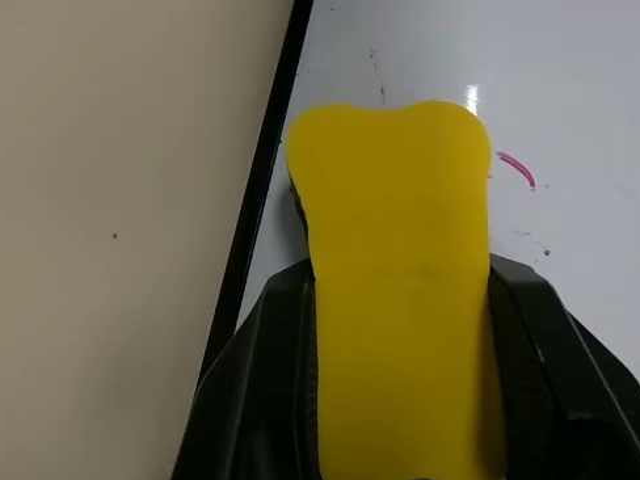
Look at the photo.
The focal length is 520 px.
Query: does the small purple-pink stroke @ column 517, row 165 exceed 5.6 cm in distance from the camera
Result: yes
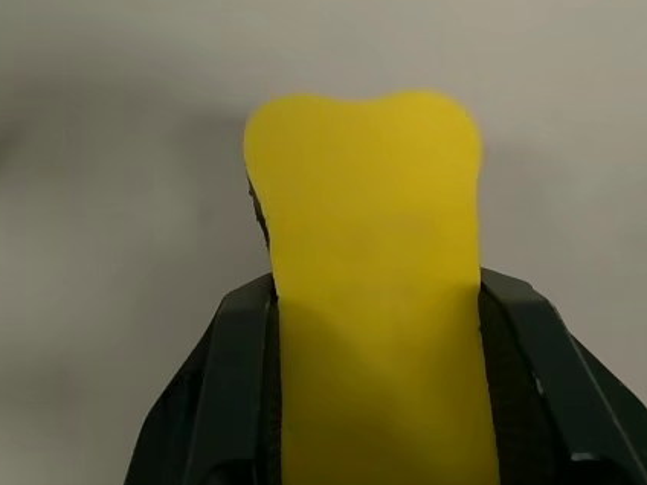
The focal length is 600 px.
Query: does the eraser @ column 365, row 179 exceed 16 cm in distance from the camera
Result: no
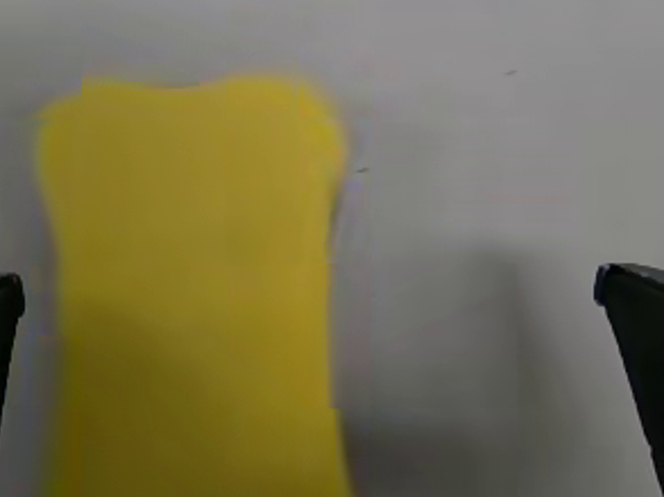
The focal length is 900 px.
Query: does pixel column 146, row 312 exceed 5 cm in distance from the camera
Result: yes
